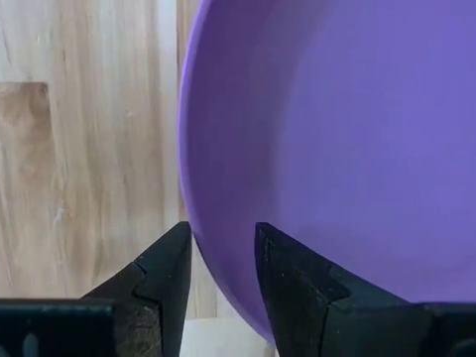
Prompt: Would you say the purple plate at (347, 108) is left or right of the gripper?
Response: Right

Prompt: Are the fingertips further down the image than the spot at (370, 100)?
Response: Yes

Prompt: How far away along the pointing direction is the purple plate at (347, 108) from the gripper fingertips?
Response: 3.7 cm

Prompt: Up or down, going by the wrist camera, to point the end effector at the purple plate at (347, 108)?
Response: Up

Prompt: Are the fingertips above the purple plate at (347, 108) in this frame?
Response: No

